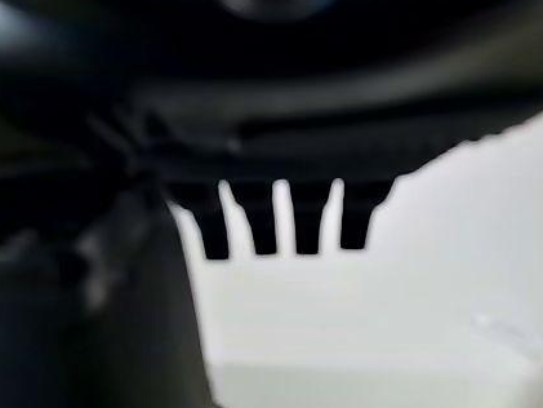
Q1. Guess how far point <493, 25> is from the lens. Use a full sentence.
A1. From where the picture was taken, point <493, 25> is about 5.0 centimetres away.

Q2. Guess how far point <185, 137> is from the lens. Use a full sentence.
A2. From where the picture was taken, point <185, 137> is about 6.5 centimetres away.

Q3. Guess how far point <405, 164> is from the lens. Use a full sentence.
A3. From where the picture was taken, point <405, 164> is about 7.6 centimetres away.

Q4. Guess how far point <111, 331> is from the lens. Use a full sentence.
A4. From where the picture was taken, point <111, 331> is about 6.4 centimetres away.

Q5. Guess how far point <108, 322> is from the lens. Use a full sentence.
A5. From where the picture was taken, point <108, 322> is about 6.4 centimetres away.

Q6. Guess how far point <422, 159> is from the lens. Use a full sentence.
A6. From where the picture was taken, point <422, 159> is about 7.4 centimetres away.

